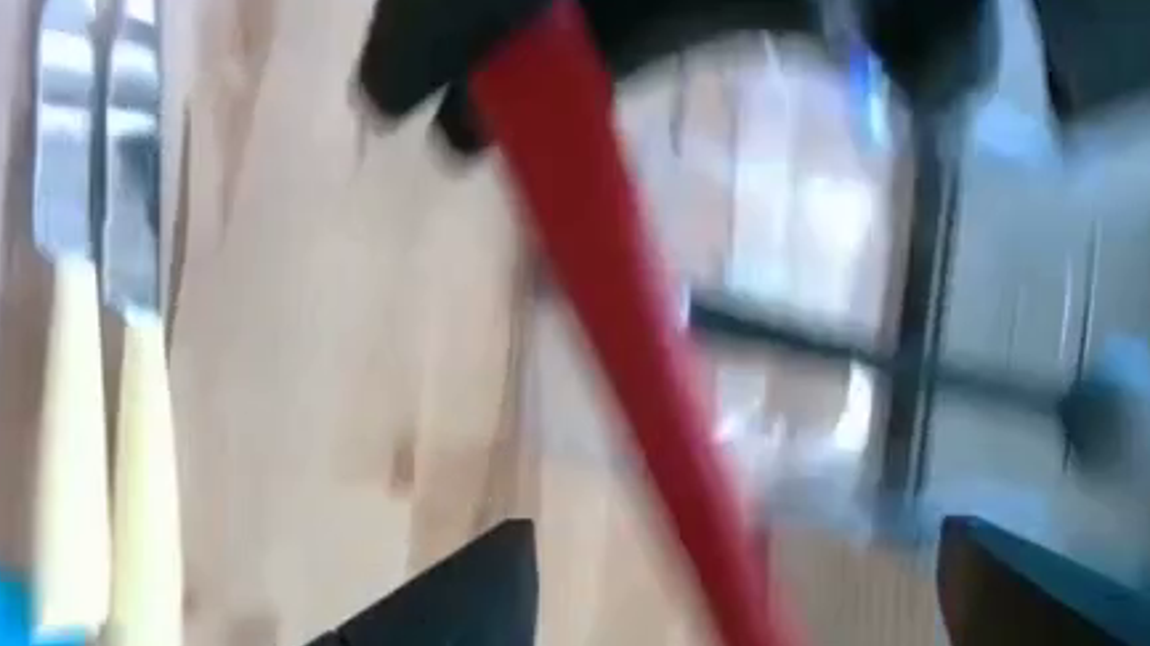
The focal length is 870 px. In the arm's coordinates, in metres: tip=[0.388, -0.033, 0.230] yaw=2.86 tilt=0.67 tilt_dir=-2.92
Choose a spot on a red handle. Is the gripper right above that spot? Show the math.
Red handle: pixel (657, 424)
Spot straight below the gripper: (323, 435)
Error right in the image ≈ 0.005 m
Error up in the image ≈ 0.016 m
Image right, in the arm's axes = (cos(yaw), sin(yaw)) = (cos(2.86), sin(2.86)) = (-0.961, 0.278)
Image up, in the arm's axes = (-sin(yaw), cos(yaw)) = (-0.278, -0.961)
Move = error right × image right + error up × image up = 0.005 × (-0.961, 0.278) + 0.016 × (-0.278, -0.961) = (-0.009, -0.014) m
Goal = tip + move = (0.388, -0.033) + (-0.009, -0.014) = (0.379, -0.047) m
Distance to move = √((-0.009)² + (-0.014)²) = 0.017 m
Lined up (within 0.02 m)? 0.017 < 0.02, so yes
